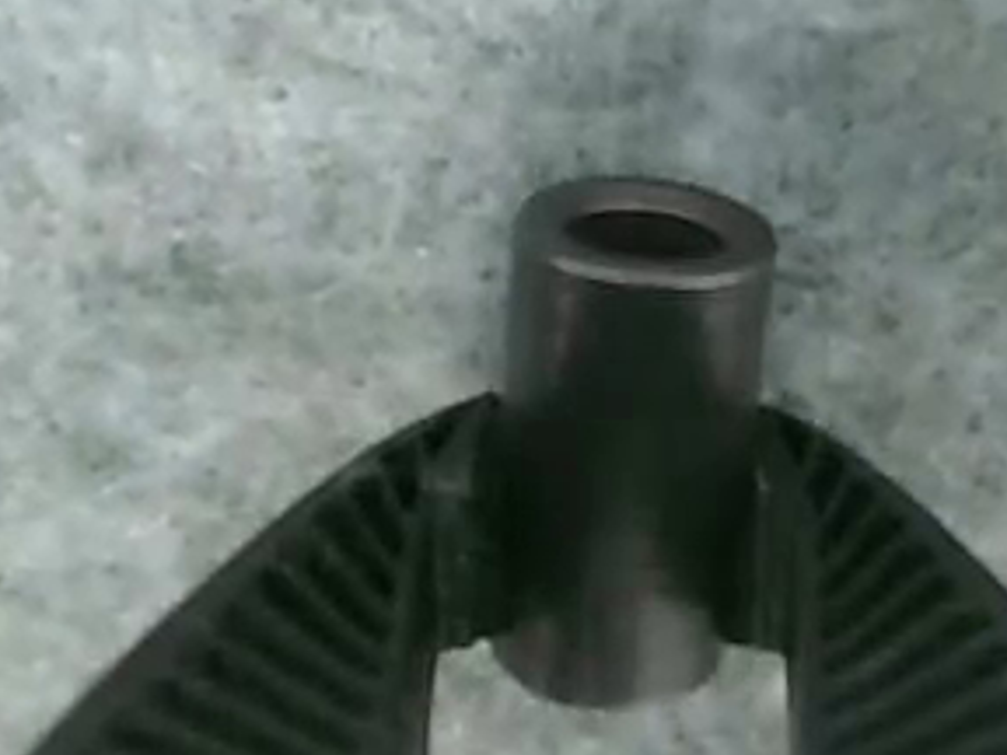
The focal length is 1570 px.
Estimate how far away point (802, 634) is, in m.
0.103
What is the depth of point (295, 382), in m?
0.129
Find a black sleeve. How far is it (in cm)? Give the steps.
Position in the image: (631, 372)
Edges: (604, 708), (650, 178)
Size in the image = √((650 − 604)² + (708 − 178)²) = 532 px
Actual size ≈ 3.9 cm
Distance from the camera = focal length × actual size / size in the image = 1570 × 3.9 / 532 = 11.5 cm
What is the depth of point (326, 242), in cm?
12.7
